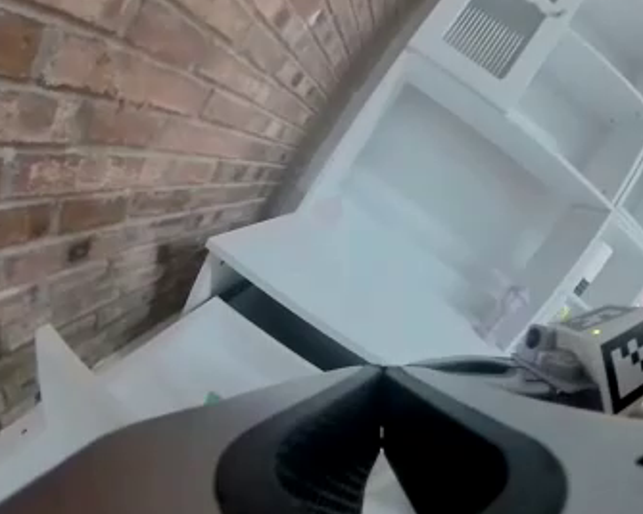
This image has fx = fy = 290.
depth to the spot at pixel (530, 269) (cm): 79.6
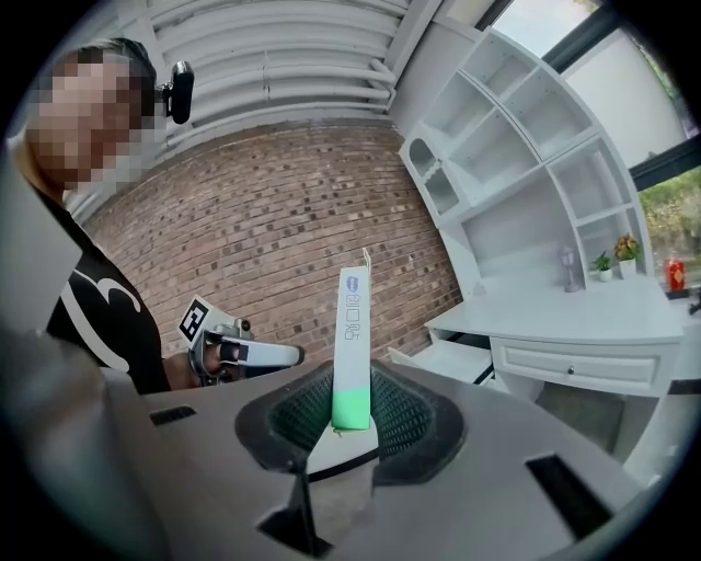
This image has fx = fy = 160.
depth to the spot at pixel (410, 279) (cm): 103.0
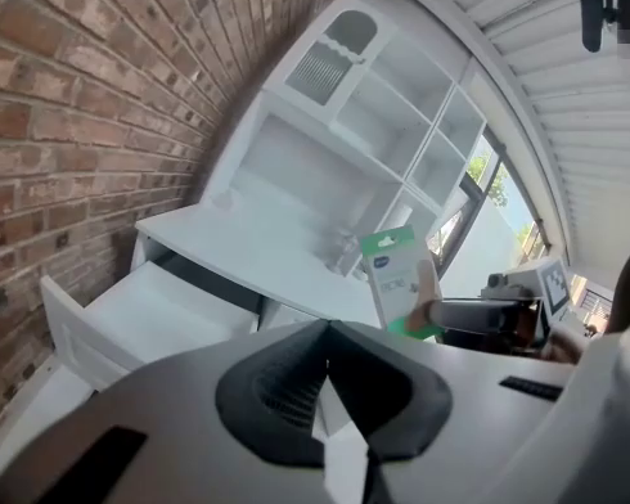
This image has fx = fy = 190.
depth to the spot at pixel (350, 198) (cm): 103.5
